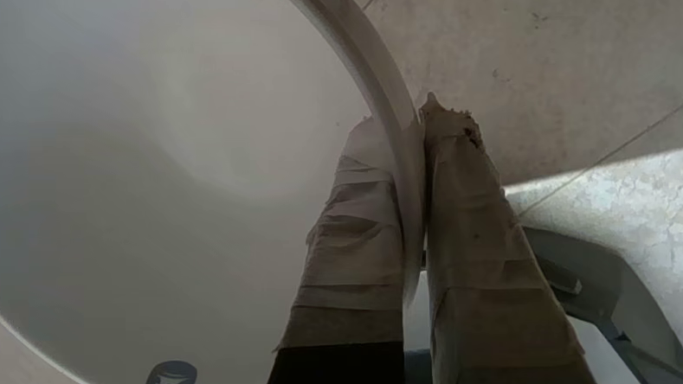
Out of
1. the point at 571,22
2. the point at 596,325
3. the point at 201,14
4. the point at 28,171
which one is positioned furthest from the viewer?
the point at 571,22

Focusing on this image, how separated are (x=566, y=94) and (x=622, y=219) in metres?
0.178

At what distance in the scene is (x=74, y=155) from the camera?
0.166 m

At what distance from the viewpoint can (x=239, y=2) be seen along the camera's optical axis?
0.426 feet

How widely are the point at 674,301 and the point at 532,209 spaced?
21.6cm

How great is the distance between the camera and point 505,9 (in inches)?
24.74

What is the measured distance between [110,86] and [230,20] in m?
0.046

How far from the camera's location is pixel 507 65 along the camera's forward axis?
25.81 inches

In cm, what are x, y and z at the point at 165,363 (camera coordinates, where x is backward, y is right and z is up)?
(-16.6, -5.0, -4.9)

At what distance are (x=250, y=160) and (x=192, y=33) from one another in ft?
0.141

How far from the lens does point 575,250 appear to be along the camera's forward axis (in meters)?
0.656

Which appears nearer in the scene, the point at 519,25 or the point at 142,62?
the point at 142,62

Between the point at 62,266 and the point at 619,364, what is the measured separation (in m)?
0.508

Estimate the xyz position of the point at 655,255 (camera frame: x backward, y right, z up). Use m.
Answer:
(-0.692, 0.397, -0.080)

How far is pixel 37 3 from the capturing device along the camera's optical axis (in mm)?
133

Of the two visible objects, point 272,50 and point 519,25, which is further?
point 519,25

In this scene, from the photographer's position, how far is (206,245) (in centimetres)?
17.8

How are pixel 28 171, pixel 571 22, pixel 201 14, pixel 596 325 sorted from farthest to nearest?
pixel 571 22 > pixel 596 325 > pixel 28 171 > pixel 201 14

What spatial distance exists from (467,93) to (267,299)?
57.2 centimetres

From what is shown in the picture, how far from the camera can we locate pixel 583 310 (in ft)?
1.686

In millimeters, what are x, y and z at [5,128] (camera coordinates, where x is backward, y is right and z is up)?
(-154, -91, 17)

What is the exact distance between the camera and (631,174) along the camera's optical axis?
0.655 meters
